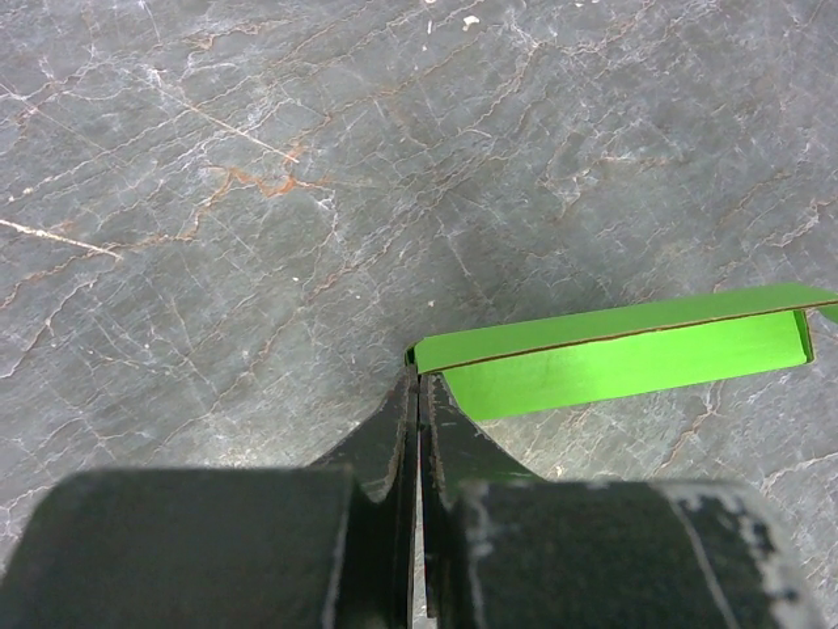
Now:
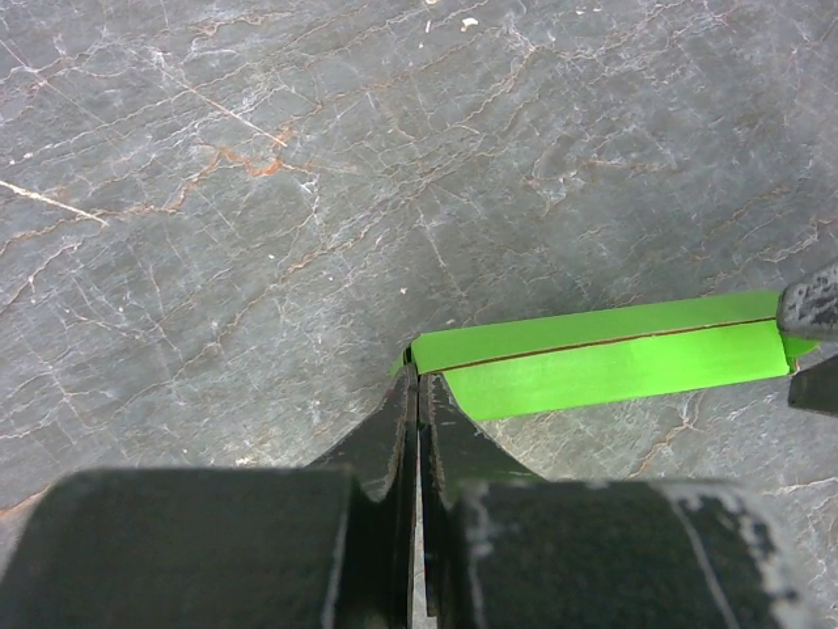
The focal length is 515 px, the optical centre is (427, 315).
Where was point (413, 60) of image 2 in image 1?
[418, 64]
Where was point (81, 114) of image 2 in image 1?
[79, 142]
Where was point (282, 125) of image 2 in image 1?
[291, 140]
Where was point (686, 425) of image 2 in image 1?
[710, 412]
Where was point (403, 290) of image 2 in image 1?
[431, 302]
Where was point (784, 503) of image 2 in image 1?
[804, 478]
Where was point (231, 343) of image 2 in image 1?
[264, 372]
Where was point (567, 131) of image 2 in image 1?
[577, 129]
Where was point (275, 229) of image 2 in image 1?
[296, 250]
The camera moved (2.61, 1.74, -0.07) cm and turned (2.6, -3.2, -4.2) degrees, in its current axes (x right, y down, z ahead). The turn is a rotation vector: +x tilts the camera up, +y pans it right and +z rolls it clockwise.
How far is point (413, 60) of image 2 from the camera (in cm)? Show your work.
Same point in image 1: (418, 64)
Lens distortion: small
With the camera's turn undone = (418, 64) rotated by (-2.6, 3.2, 4.2) degrees = (464, 93)
Shift in x = 464 − 413 = 51 px
Pixels from centre = 464 − 427 = 37 px
Depth = (focal length × move right − pixels from centre × move ahead) ÷ shift = (515 × 2.61 − 37 × (-0.07)) ÷ 51 = (1344.15 − (-2.59)) ÷ 51 = 1346.74 ÷ 51 = 26.4 cm
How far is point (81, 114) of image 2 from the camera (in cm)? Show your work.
Same point in image 1: (79, 142)
Lens distortion: small
With the camera's turn undone = (79, 142) rotated by (-2.6, 3.2, 4.2) degrees = (136, 150)
Shift in x = 136 − 81 = 55 px
Pixels from centre = 136 − 427 = -291 px
Depth = (focal length × move right − pixels from centre × move ahead) ÷ shift = (515 × 2.61 − (-291) × (-0.07)) ÷ 55 = (1344.15 − 20.37) ÷ 55 = 1323.78 ÷ 55 = 24.1 cm
